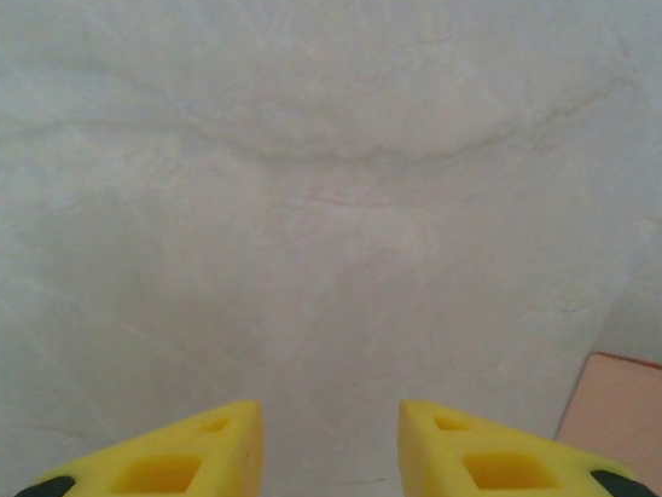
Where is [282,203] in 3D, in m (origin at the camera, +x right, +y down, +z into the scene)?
(-0.014, -0.013, 0.139)

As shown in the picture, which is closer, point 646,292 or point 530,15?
point 530,15

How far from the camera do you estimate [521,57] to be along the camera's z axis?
17.8 cm

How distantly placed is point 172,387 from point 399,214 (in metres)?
0.087

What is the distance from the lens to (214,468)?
65 mm

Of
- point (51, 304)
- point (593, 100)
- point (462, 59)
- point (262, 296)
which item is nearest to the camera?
point (51, 304)

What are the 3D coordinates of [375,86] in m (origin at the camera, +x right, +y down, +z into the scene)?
(0.014, -0.052, 0.151)

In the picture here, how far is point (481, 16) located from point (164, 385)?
6.34 inches

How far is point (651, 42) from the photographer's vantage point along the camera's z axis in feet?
0.697

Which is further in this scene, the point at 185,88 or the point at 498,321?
the point at 498,321

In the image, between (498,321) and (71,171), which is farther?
(498,321)

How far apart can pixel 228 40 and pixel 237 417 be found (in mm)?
101

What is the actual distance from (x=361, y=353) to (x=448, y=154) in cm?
7.4

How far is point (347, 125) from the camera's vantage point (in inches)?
5.81

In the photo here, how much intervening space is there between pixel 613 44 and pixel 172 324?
209mm

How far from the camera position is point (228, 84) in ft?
0.431

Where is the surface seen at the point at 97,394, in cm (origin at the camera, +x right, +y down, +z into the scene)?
(-6.0, 3.7, 12.0)

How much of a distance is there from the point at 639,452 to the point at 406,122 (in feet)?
0.447

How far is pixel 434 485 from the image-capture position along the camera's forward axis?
66 mm

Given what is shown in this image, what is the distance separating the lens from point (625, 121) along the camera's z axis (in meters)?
0.206

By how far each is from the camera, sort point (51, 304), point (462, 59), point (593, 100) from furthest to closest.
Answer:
point (593, 100) > point (462, 59) > point (51, 304)

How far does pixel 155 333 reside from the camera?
125mm

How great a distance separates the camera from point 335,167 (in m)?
0.146
